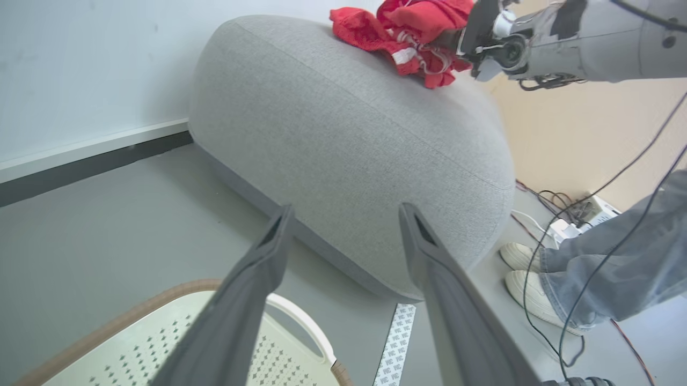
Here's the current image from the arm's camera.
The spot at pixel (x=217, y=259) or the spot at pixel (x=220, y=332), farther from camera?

The spot at pixel (x=217, y=259).

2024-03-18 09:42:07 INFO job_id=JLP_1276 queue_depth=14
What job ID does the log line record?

The log line records the job ID JLP_1276.

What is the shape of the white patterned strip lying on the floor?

Long, narrow rectangle

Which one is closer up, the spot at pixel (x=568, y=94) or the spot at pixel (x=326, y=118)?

The spot at pixel (x=326, y=118).

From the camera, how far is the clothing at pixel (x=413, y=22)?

Approx. 37.3 centimetres.

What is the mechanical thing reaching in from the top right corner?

A robot arm

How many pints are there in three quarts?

Six pints

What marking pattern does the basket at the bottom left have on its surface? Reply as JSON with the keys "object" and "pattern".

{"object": "basket", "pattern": "rows of small holes"}

